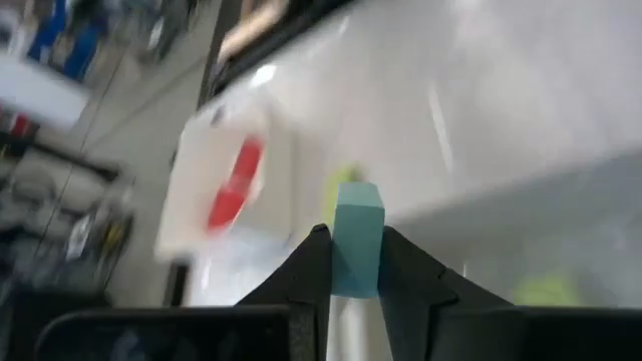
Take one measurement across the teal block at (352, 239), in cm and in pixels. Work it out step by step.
Physical size ≈ 1.5 cm
Edge pixels: (332, 237), (381, 242)
Size in pixels = √((381 − 332)² + (242 − 237)²) = 49 px
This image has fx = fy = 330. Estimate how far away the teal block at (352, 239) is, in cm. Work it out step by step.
Depth = focal length × physical size / size in pixels = 330 × 1.5 / 49 = 10.1 cm
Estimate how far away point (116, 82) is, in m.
4.683
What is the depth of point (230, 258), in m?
0.385
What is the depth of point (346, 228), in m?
0.097
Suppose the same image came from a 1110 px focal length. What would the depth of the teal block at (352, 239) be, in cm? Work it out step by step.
Depth = focal length × physical size / size in pixels = 1110 × 1.5 / 49 = 34.0 cm
